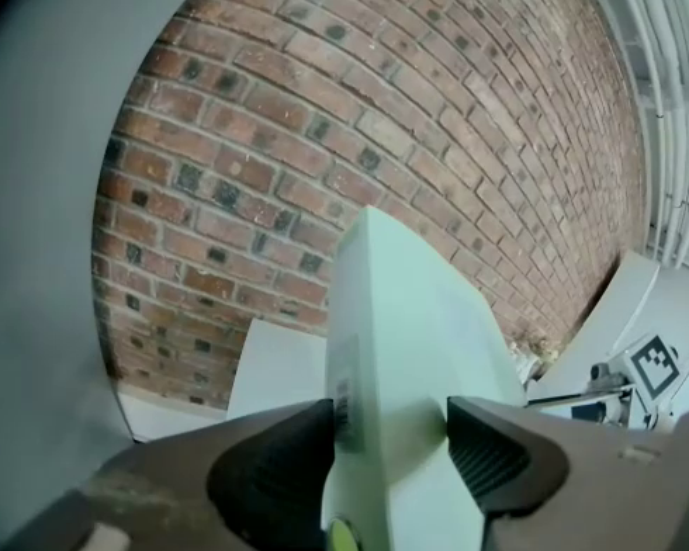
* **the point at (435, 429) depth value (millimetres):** 79
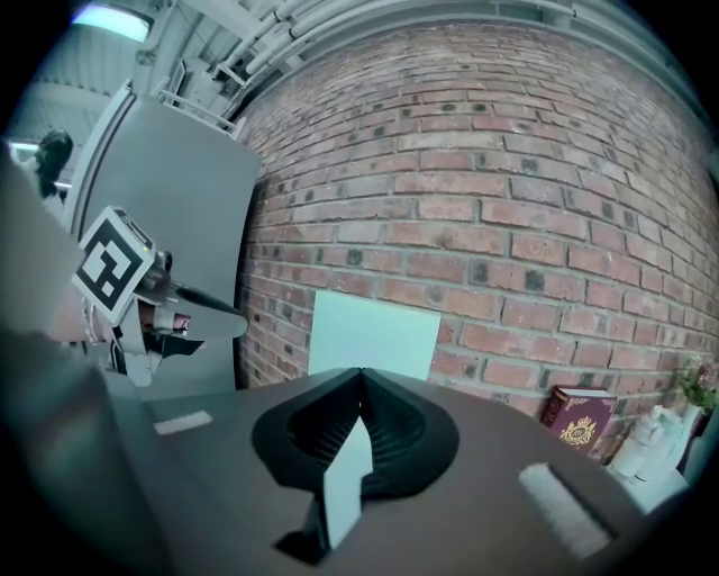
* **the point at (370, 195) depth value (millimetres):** 367
